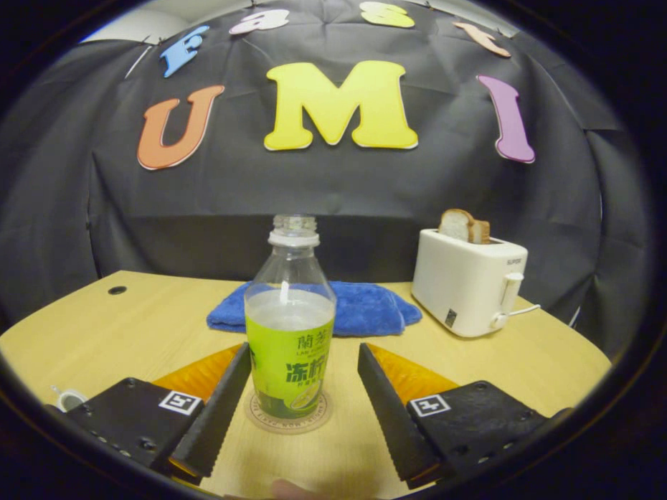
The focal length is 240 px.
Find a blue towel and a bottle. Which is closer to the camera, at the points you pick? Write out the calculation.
Blue towel: pixel (375, 312), depth: about 36.4 cm
Bottle: pixel (289, 298), depth: about 13.2 cm
Compare the depths: 13.2 < 36.4
Answer: bottle
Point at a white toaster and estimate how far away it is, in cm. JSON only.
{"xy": [467, 278], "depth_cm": 30.8}
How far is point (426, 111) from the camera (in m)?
0.436
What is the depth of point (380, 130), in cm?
48.4
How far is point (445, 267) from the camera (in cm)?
37.4
